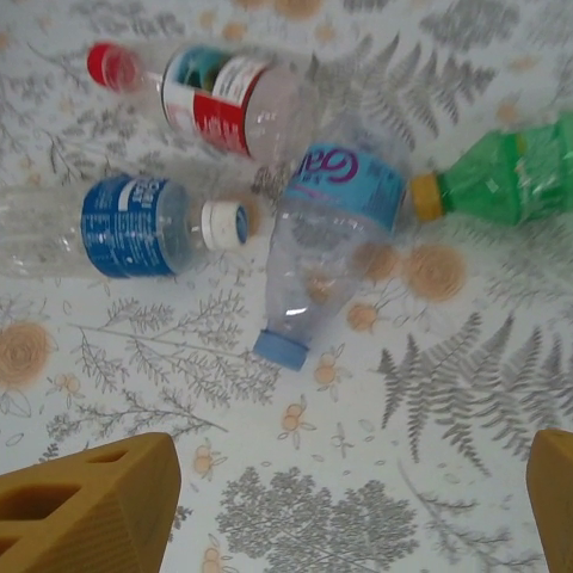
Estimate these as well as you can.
In this photo, which edge of the white-capped bottle at <123, 227> faces toward the green bottle at <565, 167>: left or right?
Right.
With x increasing toward the image's left edge, which of the white-capped bottle at <123, 227> or the red-capped bottle at <225, 96> has the smaller x?
The red-capped bottle.
If the wrist camera were remounted upside down, on which side of the gripper would the red-capped bottle at <225, 96> show up in its photos, left or right?
Right.
If paint floods the photo upward from the bottom, does the red-capped bottle at <225, 96> stay clear of it longer than the white-capped bottle at <123, 227>?
Yes.
